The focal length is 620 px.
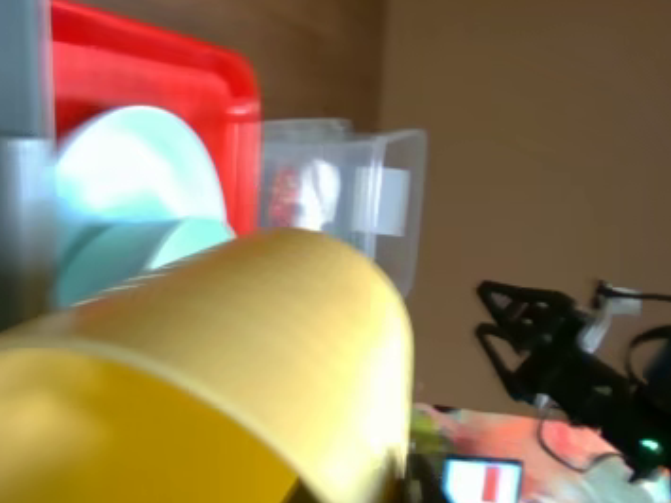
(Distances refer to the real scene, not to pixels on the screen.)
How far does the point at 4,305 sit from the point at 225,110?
12.24 inches

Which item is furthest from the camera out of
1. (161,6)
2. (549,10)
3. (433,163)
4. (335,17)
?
(433,163)

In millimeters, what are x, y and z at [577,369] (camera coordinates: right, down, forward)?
(210, 103, 518)

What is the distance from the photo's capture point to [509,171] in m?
0.955

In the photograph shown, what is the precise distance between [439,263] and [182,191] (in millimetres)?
740

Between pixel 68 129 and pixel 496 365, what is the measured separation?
18.38 inches

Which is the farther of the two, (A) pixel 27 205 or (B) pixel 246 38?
(B) pixel 246 38

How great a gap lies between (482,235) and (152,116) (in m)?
0.778

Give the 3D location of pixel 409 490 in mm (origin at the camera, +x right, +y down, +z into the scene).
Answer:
(9, 30, 76)

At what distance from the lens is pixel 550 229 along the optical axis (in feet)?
3.146

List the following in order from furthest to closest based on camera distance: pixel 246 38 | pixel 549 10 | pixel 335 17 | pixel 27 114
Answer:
pixel 549 10
pixel 335 17
pixel 246 38
pixel 27 114

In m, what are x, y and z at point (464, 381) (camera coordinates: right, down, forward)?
(0.227, 0.228, 1.066)

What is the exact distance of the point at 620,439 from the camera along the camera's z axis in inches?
19.50

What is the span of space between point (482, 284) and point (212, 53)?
0.320 metres

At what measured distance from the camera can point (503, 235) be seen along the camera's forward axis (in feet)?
3.227

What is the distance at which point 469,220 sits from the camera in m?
0.994

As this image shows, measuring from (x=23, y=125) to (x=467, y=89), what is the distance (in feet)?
2.966

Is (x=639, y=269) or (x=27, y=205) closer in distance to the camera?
(x=27, y=205)

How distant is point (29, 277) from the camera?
4.31 inches

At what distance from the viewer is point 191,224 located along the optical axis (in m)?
0.225

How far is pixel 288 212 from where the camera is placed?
0.460m

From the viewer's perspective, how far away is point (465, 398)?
3.515 feet

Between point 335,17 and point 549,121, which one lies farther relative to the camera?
point 549,121
